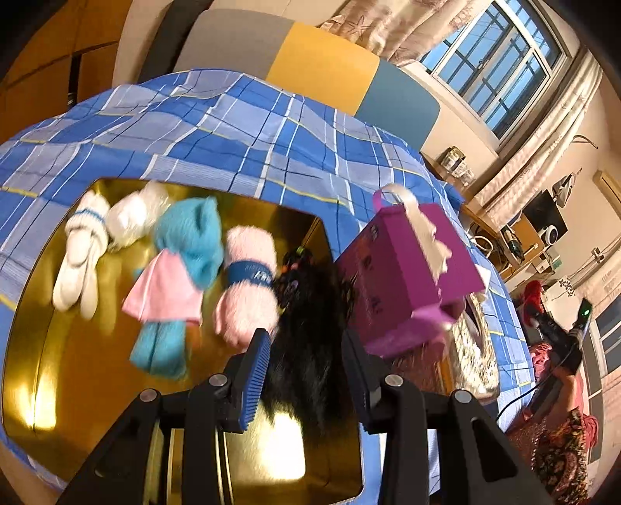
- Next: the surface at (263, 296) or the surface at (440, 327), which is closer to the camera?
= surface at (440, 327)
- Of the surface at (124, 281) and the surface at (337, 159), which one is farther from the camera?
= surface at (337, 159)
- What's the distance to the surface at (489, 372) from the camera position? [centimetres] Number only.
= 16.6
